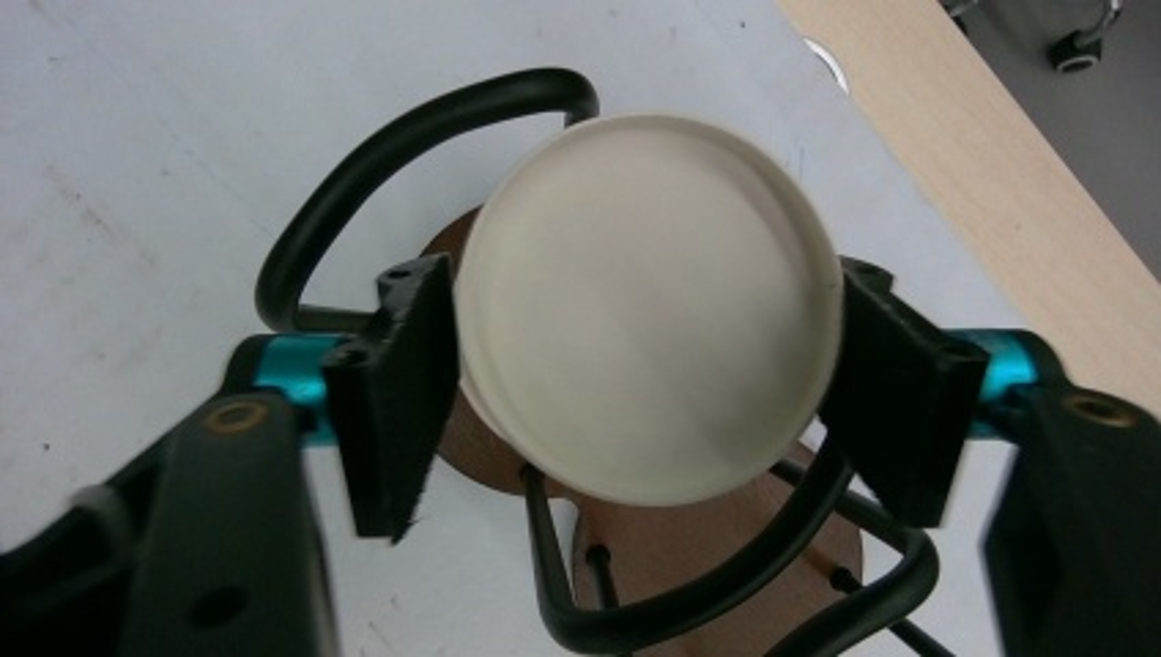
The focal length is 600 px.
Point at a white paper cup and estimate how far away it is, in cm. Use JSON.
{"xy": [650, 280], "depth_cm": 9.5}
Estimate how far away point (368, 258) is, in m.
0.213
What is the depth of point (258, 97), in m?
0.209
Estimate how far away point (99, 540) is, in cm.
6.1
